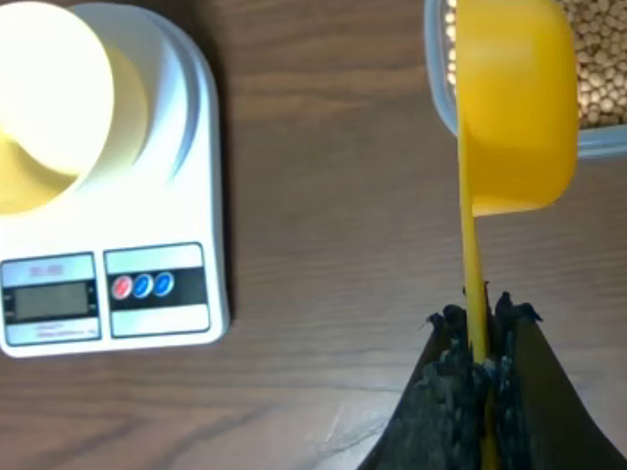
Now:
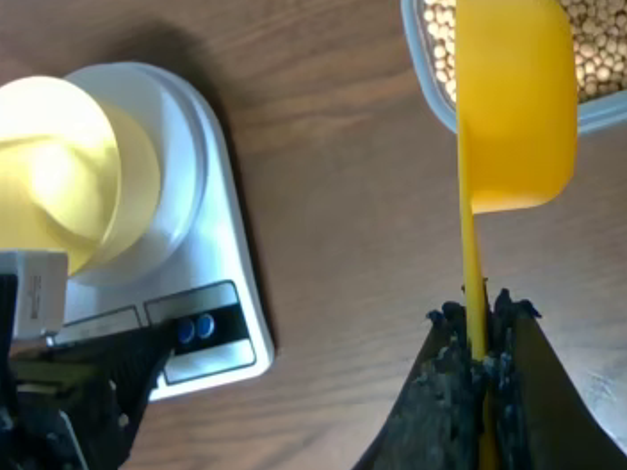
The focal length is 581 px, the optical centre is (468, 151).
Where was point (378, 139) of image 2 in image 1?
[372, 129]
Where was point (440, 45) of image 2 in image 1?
[453, 47]
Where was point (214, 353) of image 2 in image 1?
[167, 313]
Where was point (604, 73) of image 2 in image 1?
[608, 105]
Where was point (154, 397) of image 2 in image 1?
[95, 349]
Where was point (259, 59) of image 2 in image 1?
[267, 29]
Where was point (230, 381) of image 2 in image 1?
[178, 345]
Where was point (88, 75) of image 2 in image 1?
[91, 11]
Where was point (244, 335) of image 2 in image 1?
[202, 300]
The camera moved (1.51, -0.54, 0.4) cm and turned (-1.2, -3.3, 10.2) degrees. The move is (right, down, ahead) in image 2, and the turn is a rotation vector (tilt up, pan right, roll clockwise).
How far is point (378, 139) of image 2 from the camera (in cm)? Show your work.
In image 1: (372, 129)
Lens distortion: small
With the camera's turn undone = (372, 129) rotated by (1.2, 3.3, -10.2) degrees = (402, 131)
Disparity in x = 402 - 378 = 24 px
Pixels from centre = 402 - 468 = -66 px
Depth = (focal length * move right - pixels from centre * move ahead) / disparity = (581 * 1.51 - (-66) * 0.4) / 24 = (877.31 - (-26.4)) / 24 = 903.71 / 24 = 37.7 cm
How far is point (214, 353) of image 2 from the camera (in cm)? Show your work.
In image 1: (167, 313)
Lens distortion: small
With the camera's turn undone = (167, 313) rotated by (1.2, 3.3, -10.2) degrees = (241, 342)
Disparity in x = 241 - 214 = 27 px
Pixels from centre = 241 - 468 = -227 px
Depth = (focal length * move right - pixels from centre * move ahead) / disparity = (581 * 1.51 - (-227) * 0.4) / 27 = (877.31 - (-90.8)) / 27 = 968.11 / 27 = 35.9 cm
